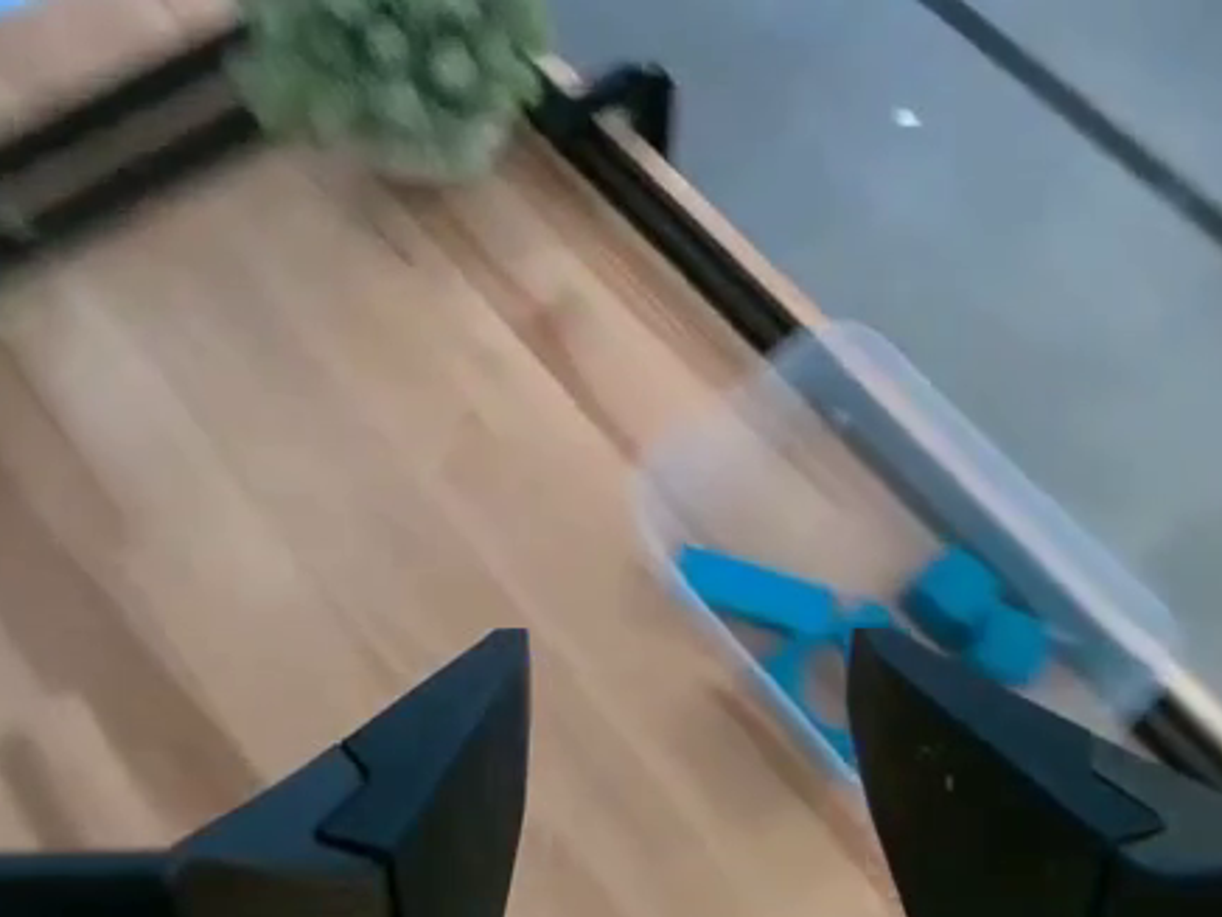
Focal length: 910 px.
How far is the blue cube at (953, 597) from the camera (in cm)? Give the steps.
Real size ≈ 3.4 cm
Edge pixels: (923, 573), (982, 620)
Size in pixels = sqrt((982 - 923)^2 + (620 - 573)^2) = 75 px
Depth = focal length * real size / size in pixels = 910 * 3.4 / 75 = 41.3 cm
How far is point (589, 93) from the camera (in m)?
0.514
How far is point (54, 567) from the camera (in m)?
0.428
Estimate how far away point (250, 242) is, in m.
0.504
